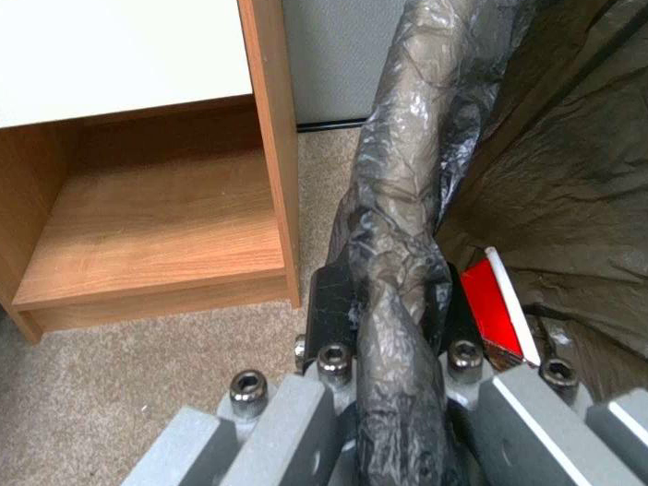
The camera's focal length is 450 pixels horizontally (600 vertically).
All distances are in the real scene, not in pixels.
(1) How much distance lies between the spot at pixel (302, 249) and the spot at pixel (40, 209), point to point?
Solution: Just about 386 mm.
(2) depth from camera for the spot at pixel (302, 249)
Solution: Roughly 700 mm.
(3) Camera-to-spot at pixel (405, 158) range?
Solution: I'd estimate 123 mm.
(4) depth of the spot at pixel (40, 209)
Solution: The camera is 669 mm from the spot at pixel (40, 209).
